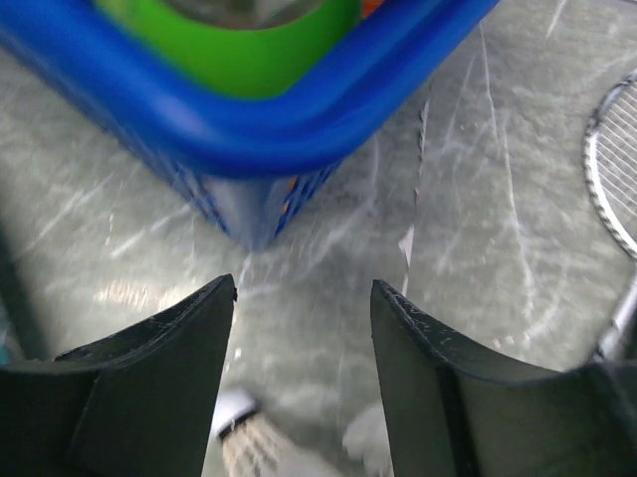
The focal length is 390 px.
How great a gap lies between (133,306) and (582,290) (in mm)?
312

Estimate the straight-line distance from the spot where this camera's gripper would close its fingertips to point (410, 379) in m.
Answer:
0.070

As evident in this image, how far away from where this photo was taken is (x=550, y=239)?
0.292 metres

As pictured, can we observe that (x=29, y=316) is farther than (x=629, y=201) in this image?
No

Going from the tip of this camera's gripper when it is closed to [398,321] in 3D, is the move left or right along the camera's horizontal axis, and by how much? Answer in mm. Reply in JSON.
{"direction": "right", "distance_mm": 27}

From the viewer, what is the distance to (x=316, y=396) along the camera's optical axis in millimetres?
240

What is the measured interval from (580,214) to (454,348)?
0.285 metres

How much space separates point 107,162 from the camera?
0.265 metres

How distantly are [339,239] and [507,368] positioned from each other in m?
0.203

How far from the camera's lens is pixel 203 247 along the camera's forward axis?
0.843 ft

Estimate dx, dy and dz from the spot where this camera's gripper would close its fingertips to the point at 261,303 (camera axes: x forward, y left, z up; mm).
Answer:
(102, 30, -23)

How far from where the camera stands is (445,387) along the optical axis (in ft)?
0.207

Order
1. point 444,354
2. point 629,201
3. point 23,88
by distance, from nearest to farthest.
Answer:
1. point 444,354
2. point 23,88
3. point 629,201

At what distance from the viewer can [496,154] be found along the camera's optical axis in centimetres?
30.8

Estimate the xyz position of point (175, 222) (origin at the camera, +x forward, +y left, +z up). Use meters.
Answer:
(0.259, 0.094, 0.013)

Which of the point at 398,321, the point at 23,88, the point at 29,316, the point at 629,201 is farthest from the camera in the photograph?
the point at 629,201

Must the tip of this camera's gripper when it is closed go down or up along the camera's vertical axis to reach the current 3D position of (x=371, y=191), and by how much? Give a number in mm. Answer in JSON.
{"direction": "up", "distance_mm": 54}

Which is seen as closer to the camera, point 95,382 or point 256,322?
point 95,382

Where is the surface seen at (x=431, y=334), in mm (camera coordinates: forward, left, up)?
(92, -27, -22)

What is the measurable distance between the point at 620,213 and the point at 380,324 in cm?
28.7

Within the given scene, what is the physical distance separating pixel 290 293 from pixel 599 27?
384 mm

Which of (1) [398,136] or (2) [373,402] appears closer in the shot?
(2) [373,402]

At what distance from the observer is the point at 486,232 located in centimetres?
28.7

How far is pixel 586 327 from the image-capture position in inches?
10.87

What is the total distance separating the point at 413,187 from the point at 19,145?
275 mm

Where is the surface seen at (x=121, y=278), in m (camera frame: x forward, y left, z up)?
(0.245, 0.123, -0.024)

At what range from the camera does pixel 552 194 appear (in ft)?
0.997
